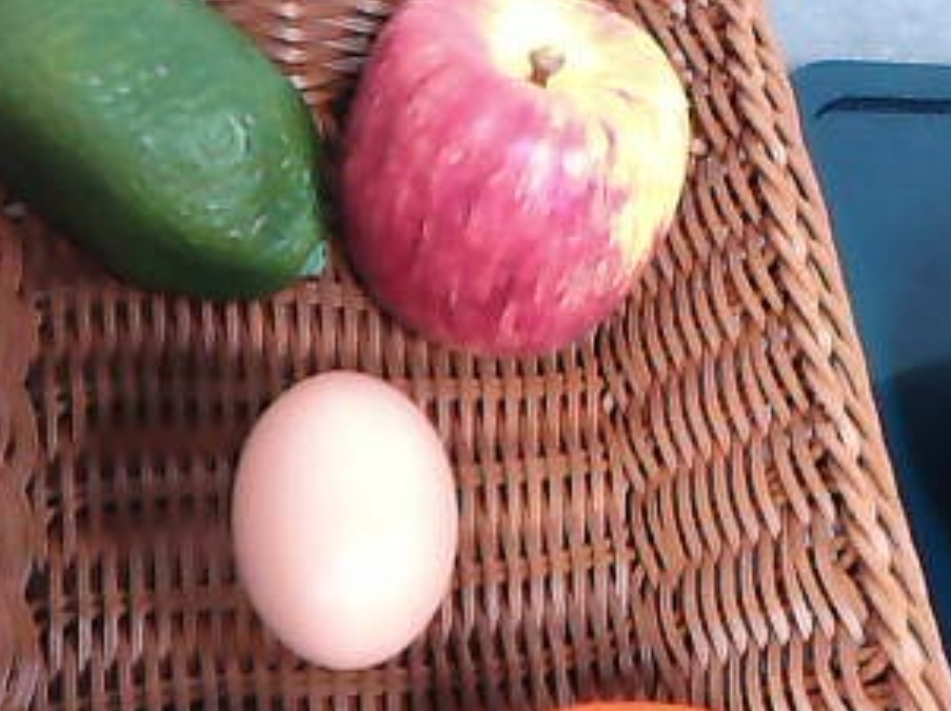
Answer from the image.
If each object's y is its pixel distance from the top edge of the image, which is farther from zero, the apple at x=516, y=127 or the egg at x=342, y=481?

The egg

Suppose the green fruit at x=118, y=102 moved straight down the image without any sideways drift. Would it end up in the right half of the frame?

No

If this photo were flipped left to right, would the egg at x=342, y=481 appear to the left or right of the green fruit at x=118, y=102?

Left

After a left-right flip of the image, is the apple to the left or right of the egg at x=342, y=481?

Left

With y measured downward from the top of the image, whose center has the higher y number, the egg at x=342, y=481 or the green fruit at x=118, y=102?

The egg

